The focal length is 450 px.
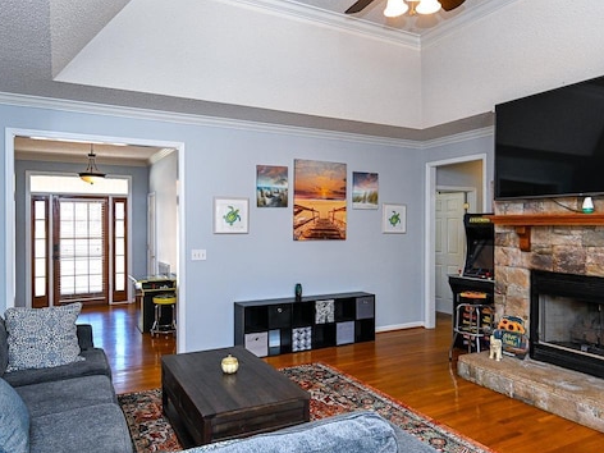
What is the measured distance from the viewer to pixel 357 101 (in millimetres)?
5141

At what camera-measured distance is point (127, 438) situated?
81.3 inches

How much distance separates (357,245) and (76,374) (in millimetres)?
3823

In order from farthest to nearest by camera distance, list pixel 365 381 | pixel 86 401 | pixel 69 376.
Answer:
pixel 365 381 > pixel 69 376 > pixel 86 401

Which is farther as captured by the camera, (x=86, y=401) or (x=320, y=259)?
(x=320, y=259)

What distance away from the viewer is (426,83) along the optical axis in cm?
549

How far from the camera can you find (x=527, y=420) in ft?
10.9

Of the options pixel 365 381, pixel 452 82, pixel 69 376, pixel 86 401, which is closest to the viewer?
pixel 86 401

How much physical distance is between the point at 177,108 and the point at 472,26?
3224mm

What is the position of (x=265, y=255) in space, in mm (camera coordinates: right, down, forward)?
(-434, 342, 5374)

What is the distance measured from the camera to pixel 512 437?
10.00ft

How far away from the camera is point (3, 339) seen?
2906 millimetres

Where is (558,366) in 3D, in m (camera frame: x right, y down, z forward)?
(2.22, 1.21, 3.94)

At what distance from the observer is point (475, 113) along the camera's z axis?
4838 millimetres

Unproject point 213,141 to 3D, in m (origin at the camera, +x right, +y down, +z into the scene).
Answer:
(-0.99, -0.95, 5.06)

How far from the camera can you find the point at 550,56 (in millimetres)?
4116

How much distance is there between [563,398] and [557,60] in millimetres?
2854

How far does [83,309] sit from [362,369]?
18.6ft

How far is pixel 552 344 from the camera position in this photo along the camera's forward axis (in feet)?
13.4

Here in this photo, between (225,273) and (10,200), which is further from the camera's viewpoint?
(225,273)

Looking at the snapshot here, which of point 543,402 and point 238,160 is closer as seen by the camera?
point 543,402

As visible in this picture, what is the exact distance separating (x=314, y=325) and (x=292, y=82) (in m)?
2.73

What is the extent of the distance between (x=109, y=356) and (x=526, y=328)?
4320 millimetres
